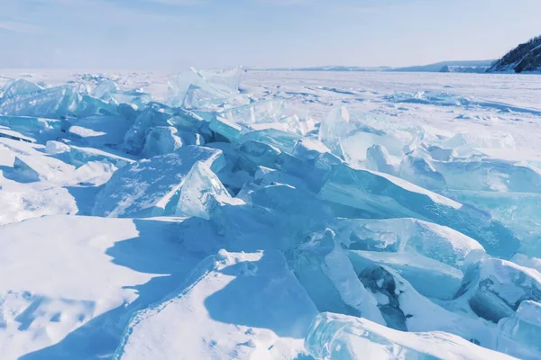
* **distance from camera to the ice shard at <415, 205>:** 3.8 m
